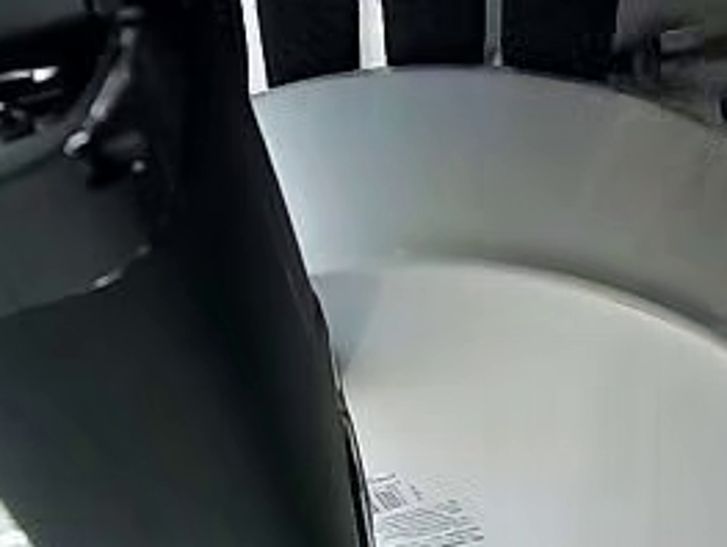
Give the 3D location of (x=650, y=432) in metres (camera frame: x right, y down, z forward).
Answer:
(0.049, 0.027, 0.152)

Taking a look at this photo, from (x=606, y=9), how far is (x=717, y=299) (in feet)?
0.150

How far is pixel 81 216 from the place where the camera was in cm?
6.0

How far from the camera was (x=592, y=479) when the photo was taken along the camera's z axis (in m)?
0.164

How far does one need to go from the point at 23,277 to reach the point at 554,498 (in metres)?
0.133

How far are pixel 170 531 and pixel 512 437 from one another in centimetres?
8.5

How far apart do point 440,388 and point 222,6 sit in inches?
3.35

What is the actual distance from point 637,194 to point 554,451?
0.185 ft

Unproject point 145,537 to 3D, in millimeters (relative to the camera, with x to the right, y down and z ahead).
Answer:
(-22, 26, 83)

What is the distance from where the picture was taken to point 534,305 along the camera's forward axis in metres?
0.123

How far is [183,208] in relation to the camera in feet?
0.214

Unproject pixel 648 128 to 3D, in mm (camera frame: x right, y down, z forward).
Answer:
(41, -21, 123)

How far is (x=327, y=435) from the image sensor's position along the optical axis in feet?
0.304

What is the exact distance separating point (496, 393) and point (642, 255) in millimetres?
36

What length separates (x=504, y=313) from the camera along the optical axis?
0.411 feet

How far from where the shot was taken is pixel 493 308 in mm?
125

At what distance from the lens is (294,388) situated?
0.085 m

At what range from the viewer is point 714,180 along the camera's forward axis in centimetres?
12.7
